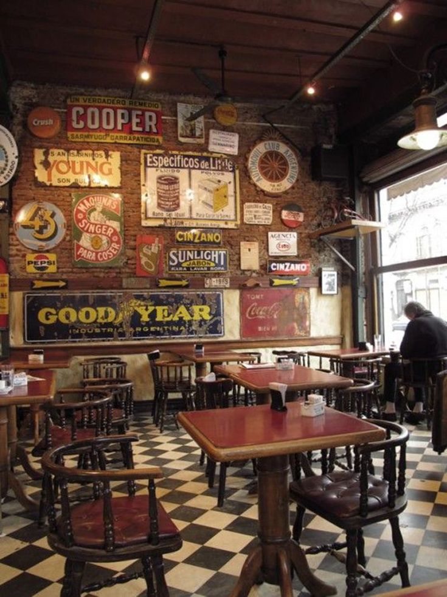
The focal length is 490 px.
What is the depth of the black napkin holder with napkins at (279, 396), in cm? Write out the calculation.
Opposite edges: (278, 383), (277, 411)
Real size ≈ 14.6 cm
Apparent size = sqrt((278 - 277)^2 + (411 - 383)^2) = 28 px
Depth = focal length * real size / apparent size = 490 * 14.6 / 28 = 255.5 cm
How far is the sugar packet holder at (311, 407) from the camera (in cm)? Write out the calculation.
Opposite edges: (301, 405), (325, 405)
Real size ≈ 12.1 cm
Apparent size = 325 - 301 = 24 px
Depth = focal length * real size / apparent size = 490 * 12.1 / 24 = 247.0 cm
